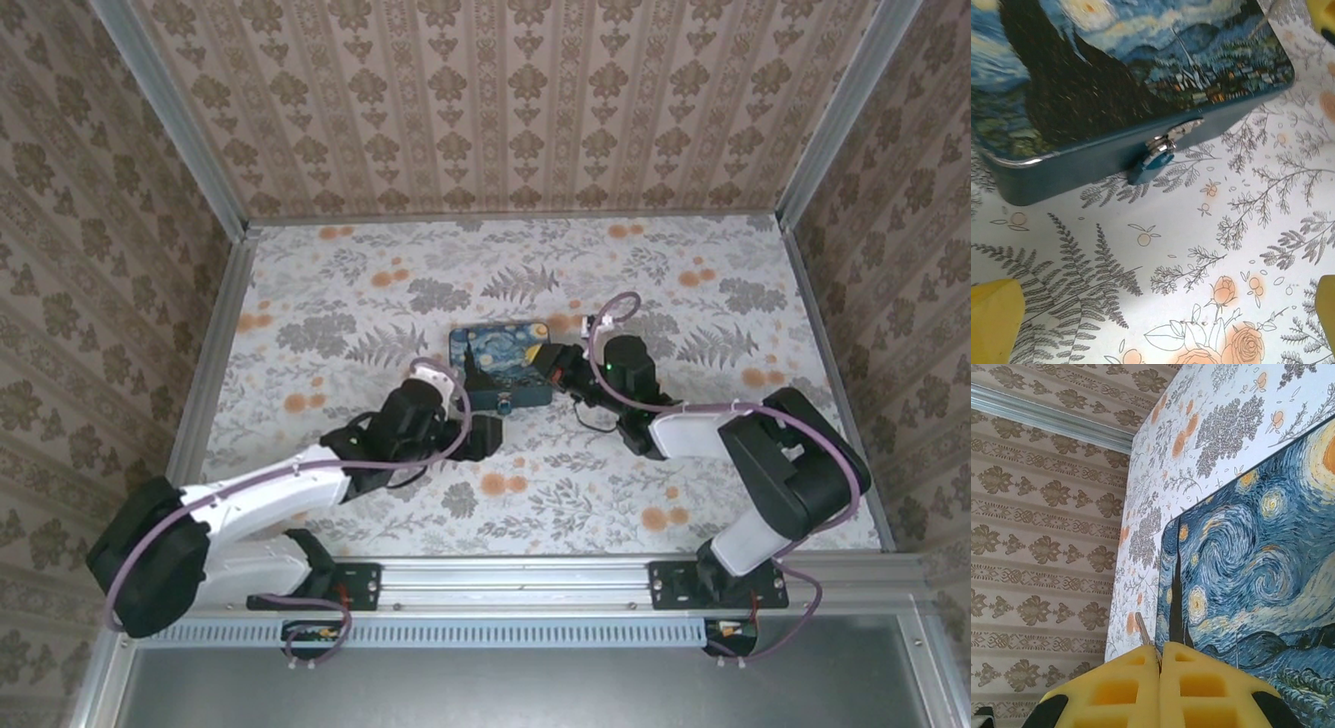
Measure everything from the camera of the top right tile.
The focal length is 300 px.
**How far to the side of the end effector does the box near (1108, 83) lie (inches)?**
1.0 to the left

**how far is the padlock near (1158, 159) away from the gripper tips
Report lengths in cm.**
9.1

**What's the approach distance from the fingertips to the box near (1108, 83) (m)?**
0.058

